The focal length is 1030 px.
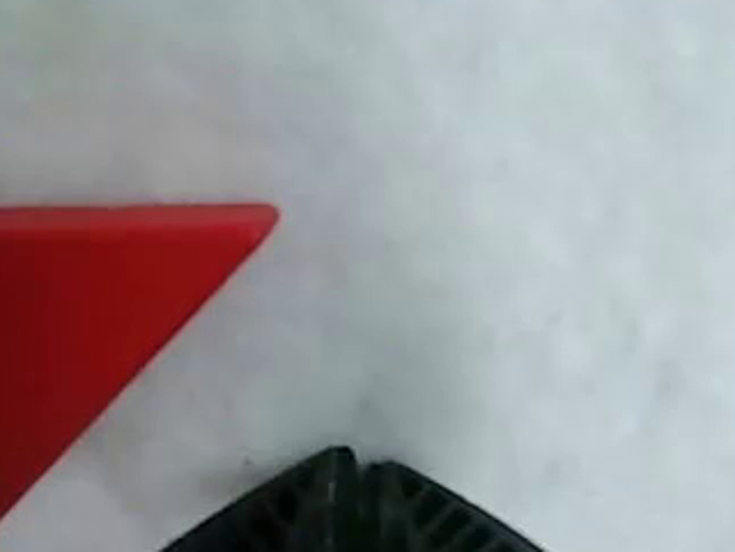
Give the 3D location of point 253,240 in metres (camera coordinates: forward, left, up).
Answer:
(0.103, 0.011, 0.003)

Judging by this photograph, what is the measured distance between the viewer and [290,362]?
11.1 centimetres

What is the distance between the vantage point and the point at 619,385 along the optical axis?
0.108 m

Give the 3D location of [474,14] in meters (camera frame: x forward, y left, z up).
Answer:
(0.097, -0.010, 0.024)

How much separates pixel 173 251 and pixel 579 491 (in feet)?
0.168

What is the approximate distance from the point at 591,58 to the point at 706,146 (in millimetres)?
14

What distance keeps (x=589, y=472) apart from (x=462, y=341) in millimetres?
21

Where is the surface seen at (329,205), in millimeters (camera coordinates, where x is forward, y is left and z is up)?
(104, 4, 7)

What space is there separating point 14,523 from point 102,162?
45mm

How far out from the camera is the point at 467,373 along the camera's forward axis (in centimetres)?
10.9

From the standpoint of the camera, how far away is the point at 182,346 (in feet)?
0.364

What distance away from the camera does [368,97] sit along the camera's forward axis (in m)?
0.100

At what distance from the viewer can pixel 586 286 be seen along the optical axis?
10.5 centimetres

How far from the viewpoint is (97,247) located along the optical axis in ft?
0.345

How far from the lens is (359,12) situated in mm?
98

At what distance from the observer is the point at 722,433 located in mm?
109

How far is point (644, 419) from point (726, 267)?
0.019 meters

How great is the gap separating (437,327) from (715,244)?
2.9cm
